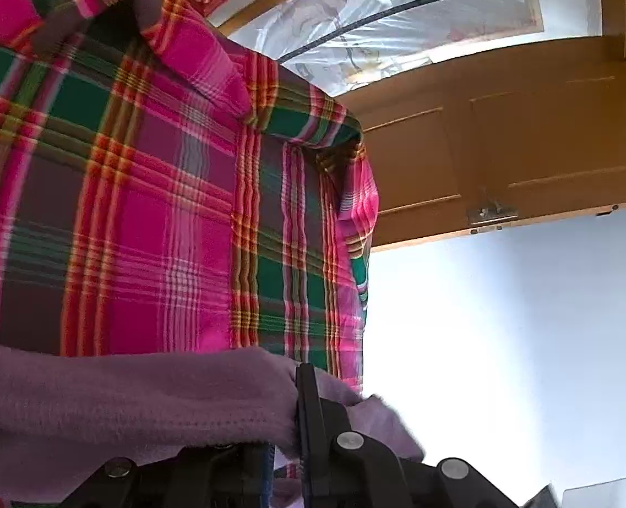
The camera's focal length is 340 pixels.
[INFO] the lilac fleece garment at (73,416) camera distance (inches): 3.2
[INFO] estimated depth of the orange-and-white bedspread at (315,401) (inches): can't see any orange-and-white bedspread
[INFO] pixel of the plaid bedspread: (101,185)
